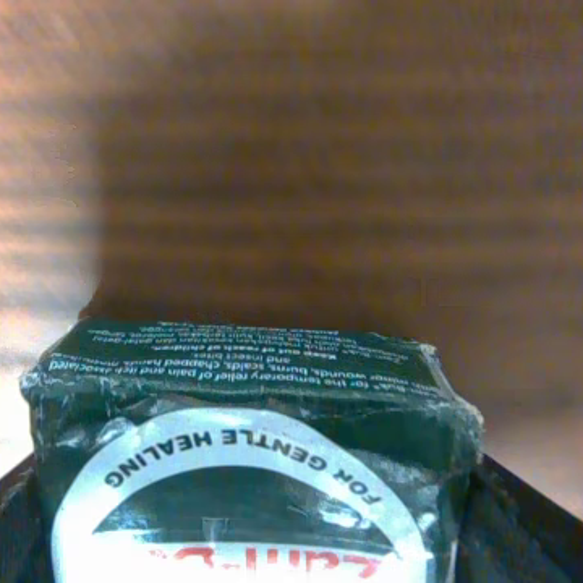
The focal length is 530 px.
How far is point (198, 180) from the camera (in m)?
0.09
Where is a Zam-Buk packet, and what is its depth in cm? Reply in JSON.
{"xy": [258, 452], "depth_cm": 6.8}
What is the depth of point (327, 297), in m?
0.09
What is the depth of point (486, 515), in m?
0.07
